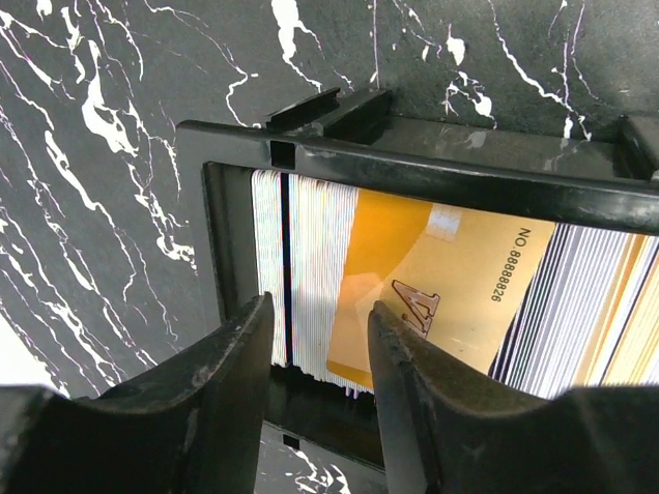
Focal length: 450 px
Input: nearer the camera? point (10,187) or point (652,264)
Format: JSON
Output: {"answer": "point (652,264)"}
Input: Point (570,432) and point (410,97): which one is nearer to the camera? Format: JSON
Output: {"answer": "point (570,432)"}
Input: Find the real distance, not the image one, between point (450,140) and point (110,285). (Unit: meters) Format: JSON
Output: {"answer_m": 0.262}
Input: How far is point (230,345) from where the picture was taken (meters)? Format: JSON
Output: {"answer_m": 0.099}
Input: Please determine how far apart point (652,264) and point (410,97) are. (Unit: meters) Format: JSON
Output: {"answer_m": 0.098}
